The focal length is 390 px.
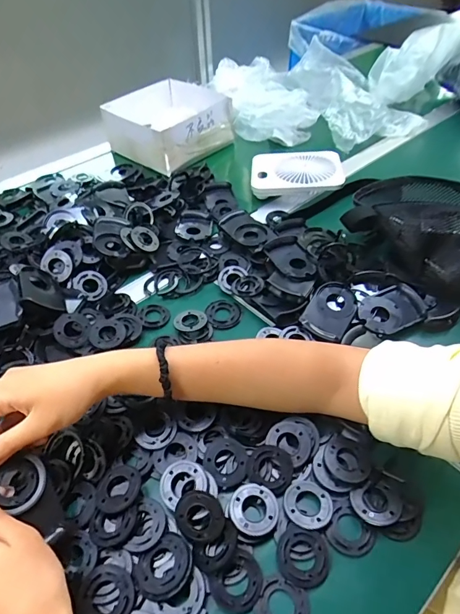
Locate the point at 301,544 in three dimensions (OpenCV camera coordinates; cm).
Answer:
(6.2, 20.7, 33.8)

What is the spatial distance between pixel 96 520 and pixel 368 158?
774mm

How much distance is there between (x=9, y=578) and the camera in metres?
0.262

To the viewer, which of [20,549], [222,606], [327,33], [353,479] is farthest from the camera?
[327,33]

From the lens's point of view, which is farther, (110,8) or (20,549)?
(110,8)

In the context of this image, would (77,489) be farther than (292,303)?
No

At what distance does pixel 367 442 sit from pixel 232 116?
736mm

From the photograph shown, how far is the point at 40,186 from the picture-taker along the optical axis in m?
0.776

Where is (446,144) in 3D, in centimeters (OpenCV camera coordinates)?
(48.5, -36.3, 89.1)

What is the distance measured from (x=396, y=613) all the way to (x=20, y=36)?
1600 millimetres

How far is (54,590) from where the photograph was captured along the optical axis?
0.265 meters

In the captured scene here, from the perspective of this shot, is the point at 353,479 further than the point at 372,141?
No

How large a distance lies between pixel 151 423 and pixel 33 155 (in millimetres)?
1466

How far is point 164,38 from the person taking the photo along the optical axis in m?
1.055

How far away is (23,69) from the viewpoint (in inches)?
50.33

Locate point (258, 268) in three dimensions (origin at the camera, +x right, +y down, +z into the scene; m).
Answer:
(0.041, -0.056, 0.576)

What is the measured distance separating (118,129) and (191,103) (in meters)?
0.223

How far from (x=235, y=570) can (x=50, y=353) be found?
12.64 inches

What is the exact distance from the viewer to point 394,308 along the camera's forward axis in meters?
0.502

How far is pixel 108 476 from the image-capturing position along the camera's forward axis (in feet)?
1.227

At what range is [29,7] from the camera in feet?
3.750

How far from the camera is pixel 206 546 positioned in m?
0.340

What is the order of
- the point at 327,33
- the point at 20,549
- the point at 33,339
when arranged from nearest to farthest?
1. the point at 20,549
2. the point at 33,339
3. the point at 327,33
